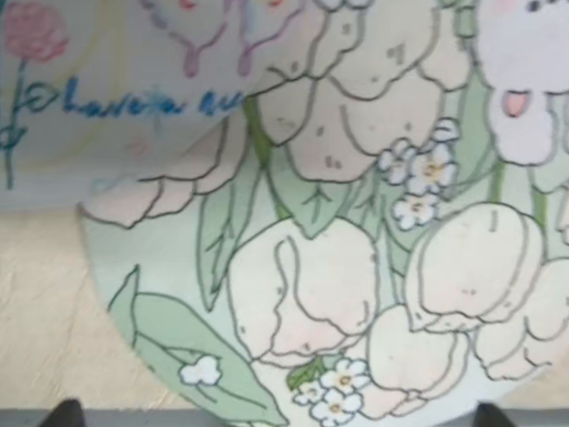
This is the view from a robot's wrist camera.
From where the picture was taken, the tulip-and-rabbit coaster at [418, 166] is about 146 mm away.
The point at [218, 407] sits 175 mm from the camera.
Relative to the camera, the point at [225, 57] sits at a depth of 120 mm.
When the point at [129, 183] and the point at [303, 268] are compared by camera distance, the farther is the point at [303, 268].
